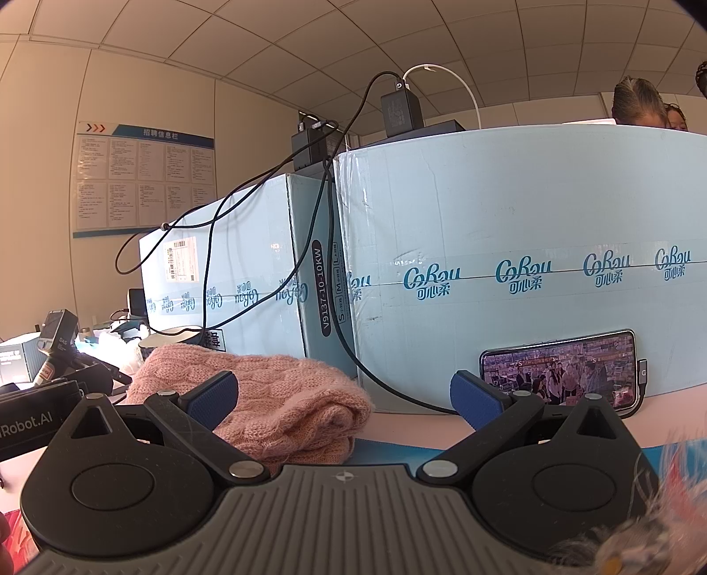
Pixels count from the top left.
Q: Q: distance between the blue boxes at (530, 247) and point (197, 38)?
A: 257.3 cm
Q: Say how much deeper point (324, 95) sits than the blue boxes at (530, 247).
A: 272.4 cm
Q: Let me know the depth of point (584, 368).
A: 23.3 cm
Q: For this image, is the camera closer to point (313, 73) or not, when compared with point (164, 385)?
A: no
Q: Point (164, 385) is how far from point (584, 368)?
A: 37.2 cm
